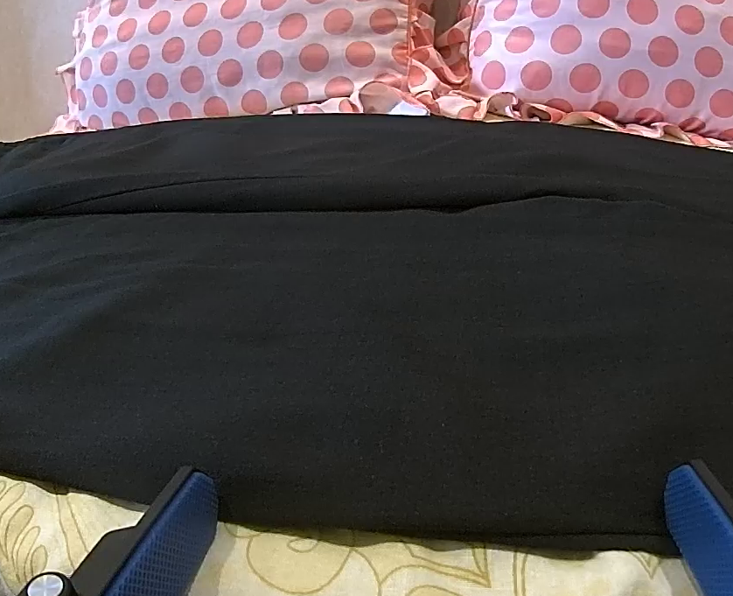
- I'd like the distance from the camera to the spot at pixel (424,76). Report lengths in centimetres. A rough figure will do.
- 48 centimetres.
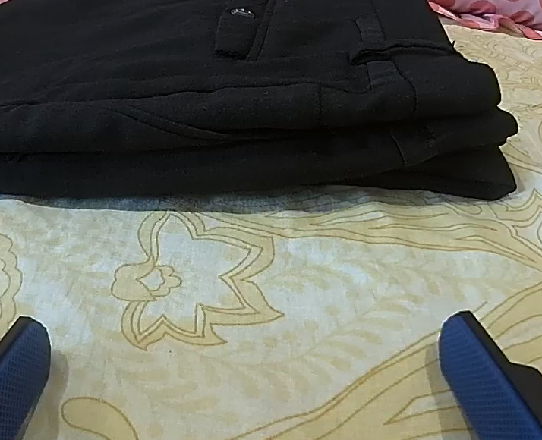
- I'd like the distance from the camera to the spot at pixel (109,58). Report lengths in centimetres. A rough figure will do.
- 21 centimetres.
